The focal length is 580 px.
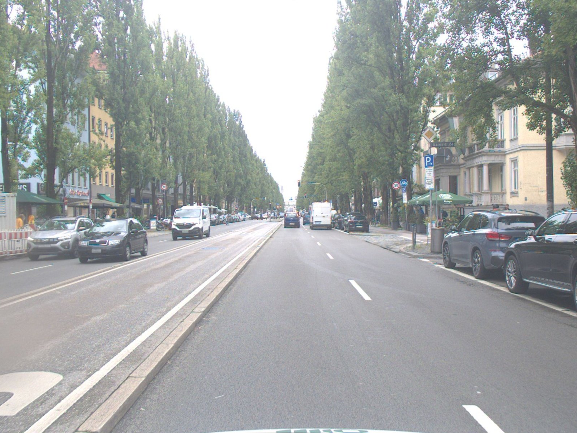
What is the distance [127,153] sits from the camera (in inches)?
2137

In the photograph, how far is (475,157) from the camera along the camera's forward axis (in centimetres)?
4600

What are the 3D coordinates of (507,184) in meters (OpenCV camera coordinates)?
(16.34, -2.29, 43.25)

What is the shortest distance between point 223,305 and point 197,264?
667 cm

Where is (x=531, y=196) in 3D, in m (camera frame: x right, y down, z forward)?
(16.84, -1.31, 40.35)

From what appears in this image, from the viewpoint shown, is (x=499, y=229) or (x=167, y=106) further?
(x=167, y=106)

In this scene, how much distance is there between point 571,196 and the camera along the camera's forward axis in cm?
1953

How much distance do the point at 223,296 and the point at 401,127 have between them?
3840cm

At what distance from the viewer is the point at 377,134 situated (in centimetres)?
5722

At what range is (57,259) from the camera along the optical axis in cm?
2151

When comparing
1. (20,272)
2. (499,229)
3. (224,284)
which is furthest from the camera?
(20,272)

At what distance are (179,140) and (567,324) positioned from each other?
70.3 meters

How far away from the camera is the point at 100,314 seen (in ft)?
26.9

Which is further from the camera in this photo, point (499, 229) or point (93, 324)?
point (499, 229)

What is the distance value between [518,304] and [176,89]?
72.1 m

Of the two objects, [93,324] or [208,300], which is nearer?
[93,324]

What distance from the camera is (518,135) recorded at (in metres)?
41.5

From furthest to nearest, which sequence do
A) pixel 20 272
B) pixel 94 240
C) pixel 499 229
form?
pixel 94 240
pixel 20 272
pixel 499 229

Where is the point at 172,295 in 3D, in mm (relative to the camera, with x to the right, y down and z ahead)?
(-2049, 1332, 10287)

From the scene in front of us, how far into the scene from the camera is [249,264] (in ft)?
56.4

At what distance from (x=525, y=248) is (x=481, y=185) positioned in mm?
40361

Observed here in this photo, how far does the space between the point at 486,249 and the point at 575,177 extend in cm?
801

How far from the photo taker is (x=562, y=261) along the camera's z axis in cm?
947
